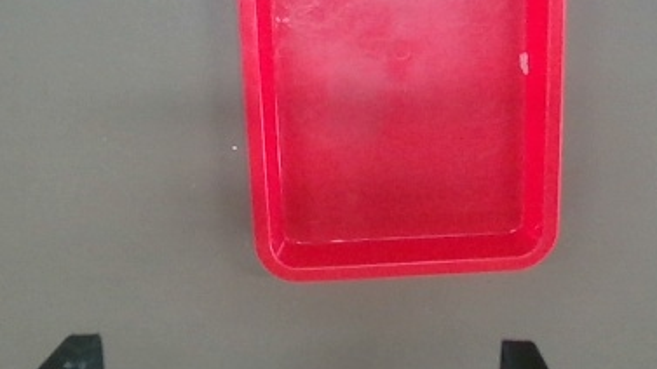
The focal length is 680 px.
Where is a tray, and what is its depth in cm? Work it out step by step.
Position in the image: (405, 2)
Edges: (244, 84), (562, 73)
Span in pixels = √((562 − 244)² + (84 − 73)²) = 318 px
Actual span ≈ 26.8 cm
Distance = focal length × actual span / span in pixels = 680 × 26.8 / 318 = 57.3 cm
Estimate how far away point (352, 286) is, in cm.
62.3
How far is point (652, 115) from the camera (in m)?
0.60
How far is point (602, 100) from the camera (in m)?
0.60
